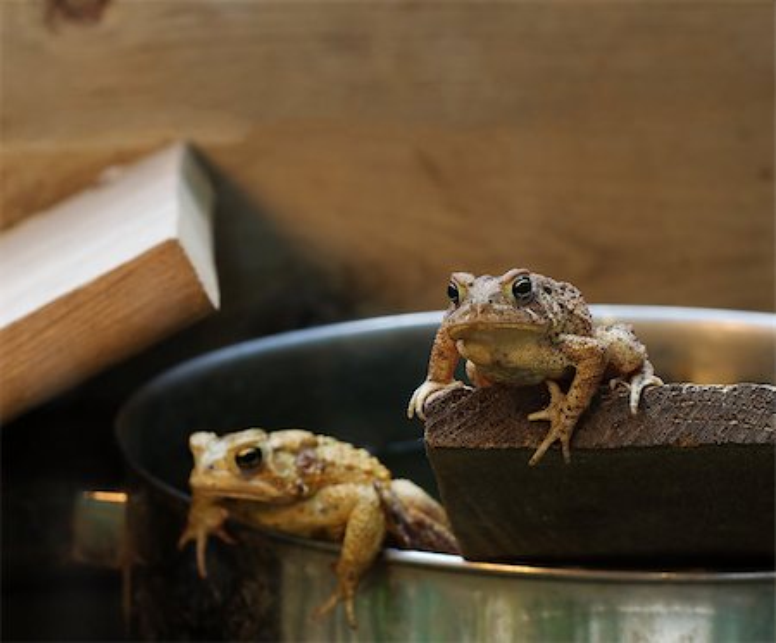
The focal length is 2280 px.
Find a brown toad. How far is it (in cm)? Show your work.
Pixel: (307, 499)
Endpoints: (194, 471), (452, 536)
Size in pixels = √((452 − 194)² + (536 − 471)²) = 266 px
Physical size ≈ 6.8 cm
Depth = focal length × physical size / size in pixels = 2280 × 6.8 / 266 = 58.3 cm
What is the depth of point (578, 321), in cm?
50.1
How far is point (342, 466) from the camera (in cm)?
58.9
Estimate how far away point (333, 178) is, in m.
0.732
